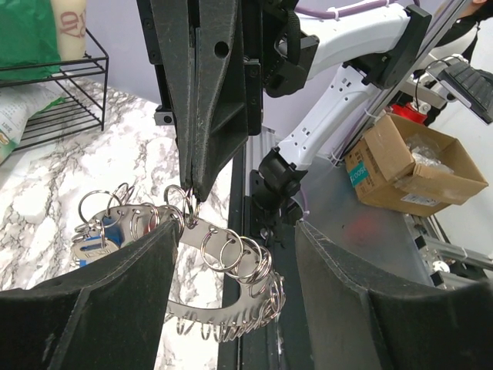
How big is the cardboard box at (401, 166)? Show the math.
Actual size ≈ 33.3 cm
Edges: (354, 148), (472, 195)
Apparent size = √((472 − 354)² + (195 − 148)²) = 127 px
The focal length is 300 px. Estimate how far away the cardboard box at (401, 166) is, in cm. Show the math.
Depth = focal length × actual size / apparent size = 300 × 33.3 / 127 = 78.7 cm
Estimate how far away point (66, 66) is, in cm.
56.0
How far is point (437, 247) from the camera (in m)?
0.82
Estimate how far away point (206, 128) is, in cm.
15.5
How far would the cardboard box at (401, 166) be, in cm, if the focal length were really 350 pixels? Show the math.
Depth = focal length × actual size / apparent size = 350 × 33.3 / 127 = 91.8 cm
